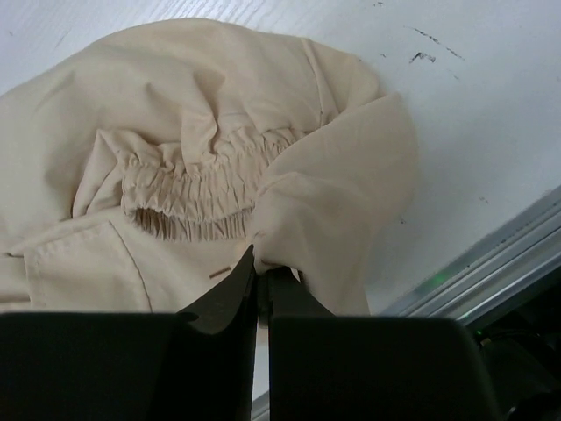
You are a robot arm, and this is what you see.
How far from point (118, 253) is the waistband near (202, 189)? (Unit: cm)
They're about 7.4 centimetres apart.

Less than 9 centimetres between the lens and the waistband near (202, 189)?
no

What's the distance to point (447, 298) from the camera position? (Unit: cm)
Roughly 26.7 centimetres from the viewpoint.

